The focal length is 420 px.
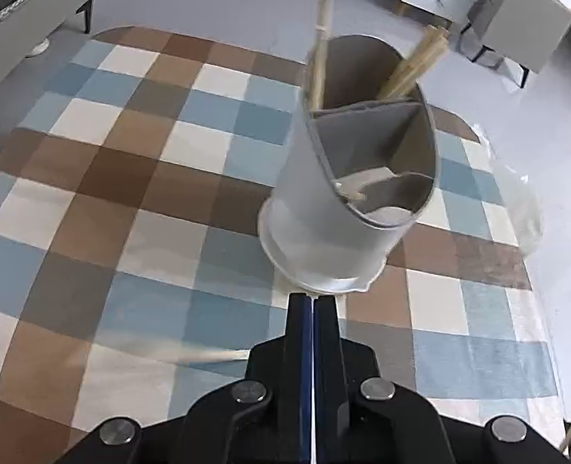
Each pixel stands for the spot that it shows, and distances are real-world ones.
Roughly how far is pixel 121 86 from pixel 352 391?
1.523 ft

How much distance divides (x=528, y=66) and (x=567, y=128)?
35.6cm

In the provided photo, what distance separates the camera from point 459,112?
1.35 m

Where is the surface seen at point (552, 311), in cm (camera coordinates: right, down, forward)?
(67.4, 21.5, 89.8)

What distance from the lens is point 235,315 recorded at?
1.060 feet

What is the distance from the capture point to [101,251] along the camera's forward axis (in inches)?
12.66

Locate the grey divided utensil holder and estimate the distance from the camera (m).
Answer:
[344,210], 0.277 m

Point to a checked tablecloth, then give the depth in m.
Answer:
(90, 218), 0.336 m

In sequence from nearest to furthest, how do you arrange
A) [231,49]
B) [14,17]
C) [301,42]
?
[231,49] < [14,17] < [301,42]

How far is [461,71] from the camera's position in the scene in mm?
1586

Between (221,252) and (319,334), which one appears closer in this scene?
(319,334)

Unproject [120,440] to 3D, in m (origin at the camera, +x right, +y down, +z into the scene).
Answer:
(-0.030, 0.038, 0.065)

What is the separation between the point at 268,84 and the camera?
519mm

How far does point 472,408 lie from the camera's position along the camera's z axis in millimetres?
319

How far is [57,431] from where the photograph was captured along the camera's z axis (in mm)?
231

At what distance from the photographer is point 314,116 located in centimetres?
26.1

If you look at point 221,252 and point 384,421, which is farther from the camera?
point 221,252

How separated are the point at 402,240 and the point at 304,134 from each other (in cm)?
19.3

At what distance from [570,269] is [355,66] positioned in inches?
42.83
